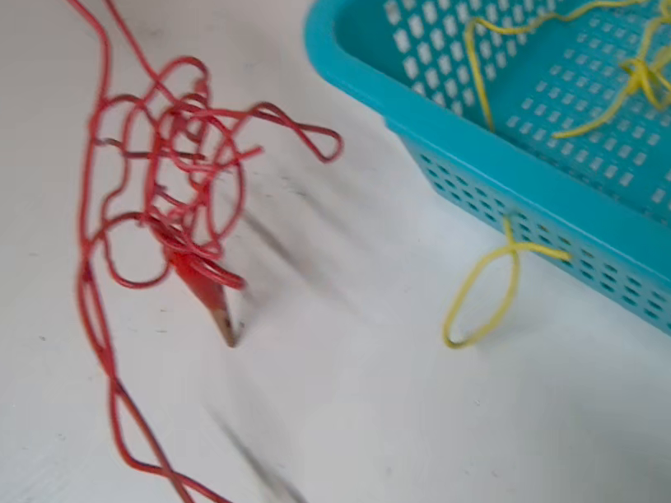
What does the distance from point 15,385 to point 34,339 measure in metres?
0.023

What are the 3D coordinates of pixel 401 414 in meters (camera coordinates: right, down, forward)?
(0.032, 0.070, 0.248)

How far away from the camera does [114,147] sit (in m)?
0.380

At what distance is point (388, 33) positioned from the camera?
0.819ft

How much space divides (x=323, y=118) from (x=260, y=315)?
12.5cm

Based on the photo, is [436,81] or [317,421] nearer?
[317,421]

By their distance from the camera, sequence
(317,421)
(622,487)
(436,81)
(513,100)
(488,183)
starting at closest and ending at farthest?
1. (488,183)
2. (622,487)
3. (317,421)
4. (436,81)
5. (513,100)

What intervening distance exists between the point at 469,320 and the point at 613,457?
8.5cm

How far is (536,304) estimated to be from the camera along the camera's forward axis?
255 millimetres

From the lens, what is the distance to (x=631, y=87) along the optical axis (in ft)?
0.881

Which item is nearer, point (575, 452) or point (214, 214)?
point (575, 452)

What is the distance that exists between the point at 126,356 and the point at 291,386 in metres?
0.091

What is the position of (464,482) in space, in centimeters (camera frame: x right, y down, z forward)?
(5.6, 9.2, 22.6)

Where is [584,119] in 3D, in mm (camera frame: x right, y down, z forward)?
(143, -70, 298)

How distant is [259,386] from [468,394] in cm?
10.0

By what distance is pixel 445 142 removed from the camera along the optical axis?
18.4 centimetres

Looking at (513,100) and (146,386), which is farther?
(513,100)

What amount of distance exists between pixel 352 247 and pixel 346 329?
0.146 feet

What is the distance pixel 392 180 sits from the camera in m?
0.313

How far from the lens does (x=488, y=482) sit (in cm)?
22.3

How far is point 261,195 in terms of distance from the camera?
1.087 ft

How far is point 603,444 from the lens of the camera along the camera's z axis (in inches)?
8.54

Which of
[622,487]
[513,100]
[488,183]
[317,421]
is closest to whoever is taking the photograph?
[488,183]
